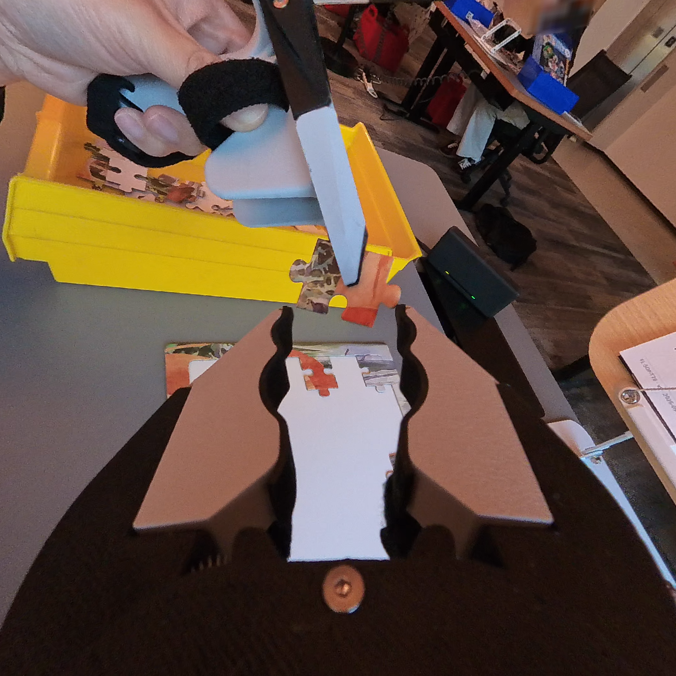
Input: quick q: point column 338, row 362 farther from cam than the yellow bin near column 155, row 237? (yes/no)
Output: Yes.
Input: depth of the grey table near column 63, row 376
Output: 24.2 cm.
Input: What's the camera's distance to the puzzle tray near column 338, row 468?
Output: 28.8 cm.
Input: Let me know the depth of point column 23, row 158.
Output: 32.0 cm.
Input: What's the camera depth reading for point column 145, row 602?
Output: 5.0 cm.
